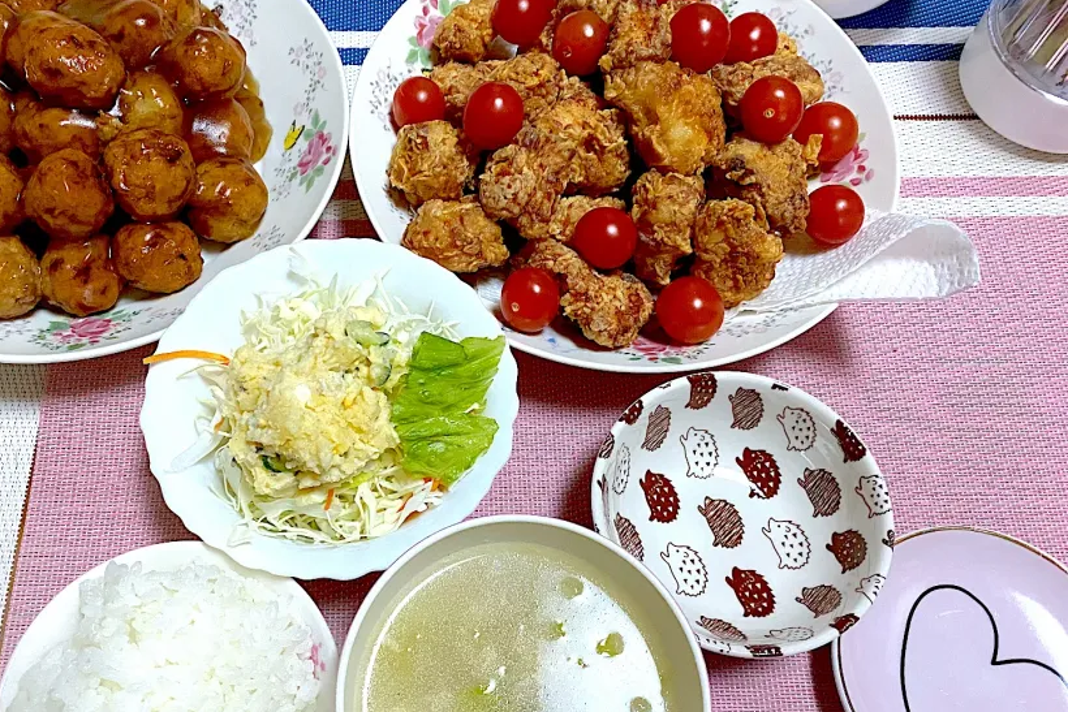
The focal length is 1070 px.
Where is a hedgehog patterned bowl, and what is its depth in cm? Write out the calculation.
Location: (748, 510)
Edges: (625, 411), (868, 607)
Apparent size = sqrt((868 - 625)^2 + (607 - 411)^2) = 312 px
Physical size ≈ 12.5 cm
Depth = focal length * physical size / apparent size = 1070 * 12.5 / 312 = 42.9 cm
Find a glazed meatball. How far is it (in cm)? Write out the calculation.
Location: (68, 61)
Edges: (18, 30), (116, 94)
Apparent size = sqrt((116 - 18)^2 + (94 - 30)^2) = 117 px
Physical size ≈ 4.7 cm
Depth = focal length * physical size / apparent size = 1070 * 4.7 / 117 = 43.0 cm
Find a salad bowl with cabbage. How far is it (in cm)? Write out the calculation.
Location: (328, 409)
Edges: (151, 461), (508, 354)
Apparent size = sqrt((508 - 151)^2 + (461 - 354)^2) = 373 px
Physical size ≈ 14.3 cm
Depth = focal length * physical size / apparent size = 1070 * 14.3 / 373 = 41.0 cm
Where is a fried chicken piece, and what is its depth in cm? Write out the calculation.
Location: (593, 294)
Edges: (526, 245), (640, 329)
Apparent size = sqrt((640 - 526)^2 + (329 - 245)^2) = 142 px
Physical size ≈ 5.8 cm
Depth = focal length * physical size / apparent size = 1070 * 5.8 / 142 = 43.7 cm
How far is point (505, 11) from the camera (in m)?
0.487
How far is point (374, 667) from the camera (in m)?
0.380
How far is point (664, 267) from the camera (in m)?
0.461
